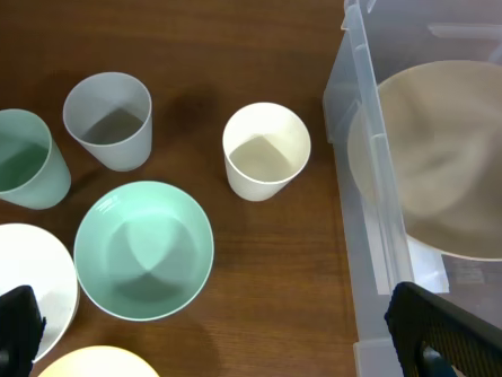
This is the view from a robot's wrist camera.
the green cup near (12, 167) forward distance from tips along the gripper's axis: 260 mm
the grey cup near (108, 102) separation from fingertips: 313 mm
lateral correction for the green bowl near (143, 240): left
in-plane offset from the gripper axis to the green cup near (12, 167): 206 mm left and 82 mm down
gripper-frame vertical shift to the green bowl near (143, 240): 146 mm down
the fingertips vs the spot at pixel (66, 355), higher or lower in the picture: higher
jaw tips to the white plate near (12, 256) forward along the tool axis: 196 mm
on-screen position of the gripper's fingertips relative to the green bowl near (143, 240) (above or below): below
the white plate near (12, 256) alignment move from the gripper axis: 189 mm left and 142 mm down
